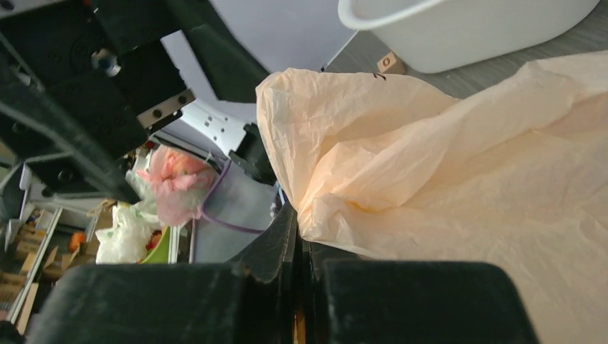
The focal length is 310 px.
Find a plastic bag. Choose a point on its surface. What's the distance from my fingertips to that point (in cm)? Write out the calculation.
Where the fingertips would meet: at (299, 208), depth ≈ 14.9 cm
Plastic bag: at (180, 175), depth ≈ 80.8 cm
Forward = object depth - fingertip depth = 80.8 - 14.9 = 65.9 cm
Right of the fingertips ≈ -32.5 cm
Down from the fingertips ≈ -0.9 cm
Straight-line distance = √(forward² + right² + down²) = √(65.9² + (-32.5)² + (-0.9)²) = 73.5 cm
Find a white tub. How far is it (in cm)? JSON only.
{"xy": [444, 34], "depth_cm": 35.2}
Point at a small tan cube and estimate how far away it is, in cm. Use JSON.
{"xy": [391, 66], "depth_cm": 48.0}
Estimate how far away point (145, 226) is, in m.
1.05
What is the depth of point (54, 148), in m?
0.15
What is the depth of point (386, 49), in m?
0.55
